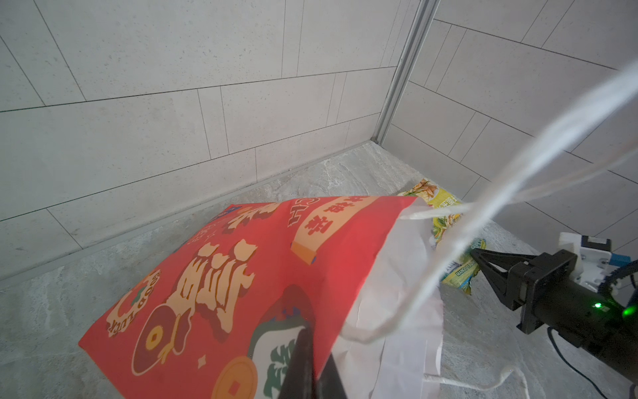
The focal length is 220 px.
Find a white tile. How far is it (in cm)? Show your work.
Position in the image: (74, 150)
Edges: (88, 102), (105, 189)
Apparent size = sqrt((105 - 88)^2 + (189 - 102)^2) = 89 px
True size ≈ 12.1 cm
Depth = focal length * true size / apparent size = 220 * 12.1 / 89 = 29.9 cm
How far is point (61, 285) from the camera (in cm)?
30.8
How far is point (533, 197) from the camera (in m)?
0.566
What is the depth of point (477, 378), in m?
0.322
